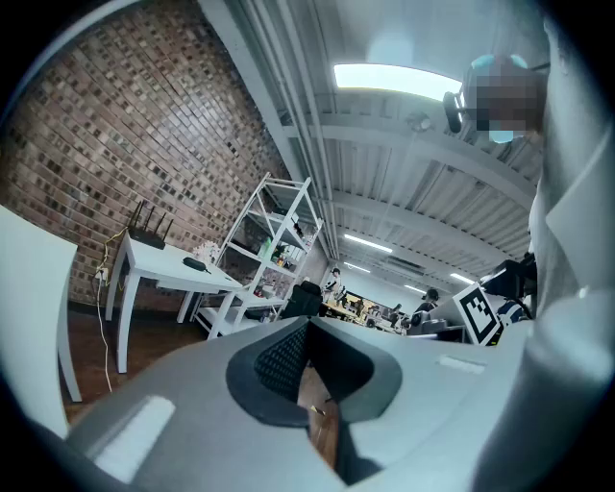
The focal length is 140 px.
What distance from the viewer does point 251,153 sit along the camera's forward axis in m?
1.37

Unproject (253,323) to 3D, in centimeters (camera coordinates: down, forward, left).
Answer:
(107.1, 180.5, 74.6)

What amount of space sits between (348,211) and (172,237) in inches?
132.99

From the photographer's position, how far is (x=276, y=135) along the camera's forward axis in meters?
1.56

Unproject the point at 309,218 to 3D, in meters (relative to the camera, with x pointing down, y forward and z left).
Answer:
(-0.391, 2.028, -0.039)

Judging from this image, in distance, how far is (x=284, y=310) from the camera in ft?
6.74

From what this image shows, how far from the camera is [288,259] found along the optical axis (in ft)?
5.94

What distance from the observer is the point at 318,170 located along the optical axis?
210.3cm

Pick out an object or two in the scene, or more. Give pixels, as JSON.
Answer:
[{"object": "glasses case", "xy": [195, 263]}]

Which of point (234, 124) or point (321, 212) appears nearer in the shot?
point (234, 124)

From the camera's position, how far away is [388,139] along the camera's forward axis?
1198 millimetres

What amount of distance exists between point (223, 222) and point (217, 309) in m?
1.09

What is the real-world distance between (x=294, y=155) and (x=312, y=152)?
40.0 cm

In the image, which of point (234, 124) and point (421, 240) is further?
point (421, 240)

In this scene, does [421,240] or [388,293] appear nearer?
[421,240]

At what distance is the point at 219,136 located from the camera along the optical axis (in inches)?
39.12

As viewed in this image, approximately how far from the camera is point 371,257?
4.95 meters

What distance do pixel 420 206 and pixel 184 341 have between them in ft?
12.29
